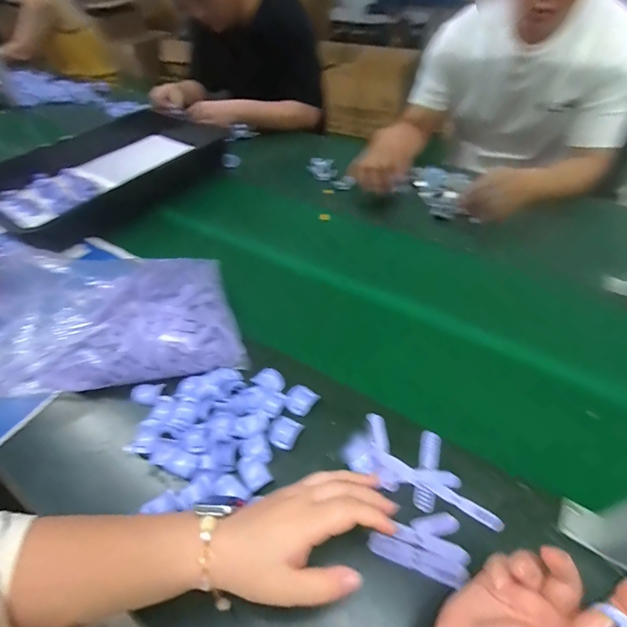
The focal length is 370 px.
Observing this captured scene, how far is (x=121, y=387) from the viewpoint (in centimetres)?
54.6

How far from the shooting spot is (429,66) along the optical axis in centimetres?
103.6

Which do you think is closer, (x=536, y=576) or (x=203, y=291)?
(x=536, y=576)

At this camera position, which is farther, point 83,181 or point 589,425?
point 83,181

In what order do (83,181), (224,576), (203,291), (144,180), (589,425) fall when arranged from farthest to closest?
(83,181)
(144,180)
(589,425)
(203,291)
(224,576)

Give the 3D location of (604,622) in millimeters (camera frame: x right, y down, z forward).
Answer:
(197, 209, 249)

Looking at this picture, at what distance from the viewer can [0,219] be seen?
82.0cm

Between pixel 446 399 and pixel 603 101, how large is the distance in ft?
2.54

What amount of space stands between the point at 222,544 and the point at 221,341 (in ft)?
1.02

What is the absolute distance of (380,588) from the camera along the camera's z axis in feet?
1.38

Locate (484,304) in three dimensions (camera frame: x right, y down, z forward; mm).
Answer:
(370, -20, 797)

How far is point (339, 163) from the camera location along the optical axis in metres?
1.37

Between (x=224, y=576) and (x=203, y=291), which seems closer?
(x=224, y=576)

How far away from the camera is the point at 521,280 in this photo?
787 mm

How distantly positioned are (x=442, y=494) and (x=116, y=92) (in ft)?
5.74

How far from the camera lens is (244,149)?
1210mm

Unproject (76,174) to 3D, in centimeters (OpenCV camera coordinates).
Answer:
(-60.9, -35.7, 94.6)

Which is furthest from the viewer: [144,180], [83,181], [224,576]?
[83,181]

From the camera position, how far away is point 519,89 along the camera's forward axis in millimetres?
878

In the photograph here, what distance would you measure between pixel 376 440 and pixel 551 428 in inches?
20.34

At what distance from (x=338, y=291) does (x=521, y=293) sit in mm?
399

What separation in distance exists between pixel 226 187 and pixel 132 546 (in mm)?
907

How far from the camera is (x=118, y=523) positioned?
0.32 m
